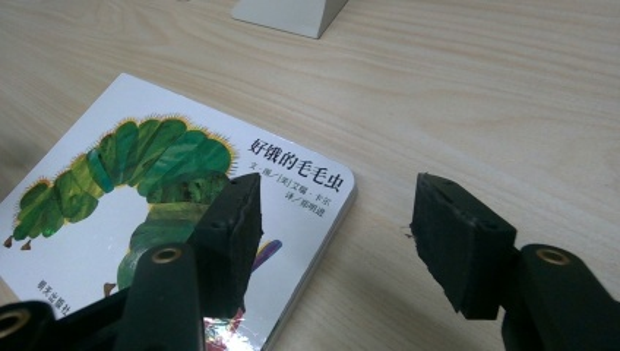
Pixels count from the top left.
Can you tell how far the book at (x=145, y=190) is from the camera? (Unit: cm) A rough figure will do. 17 centimetres.
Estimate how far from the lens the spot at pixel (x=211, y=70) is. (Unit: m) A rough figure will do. 0.22 metres.
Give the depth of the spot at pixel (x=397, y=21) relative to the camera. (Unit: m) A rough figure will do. 0.20 metres.
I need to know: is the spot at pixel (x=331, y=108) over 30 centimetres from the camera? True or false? False.
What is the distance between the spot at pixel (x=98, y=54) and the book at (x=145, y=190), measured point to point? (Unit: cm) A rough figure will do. 17 centimetres.
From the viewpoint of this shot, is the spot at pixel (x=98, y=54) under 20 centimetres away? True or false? False.
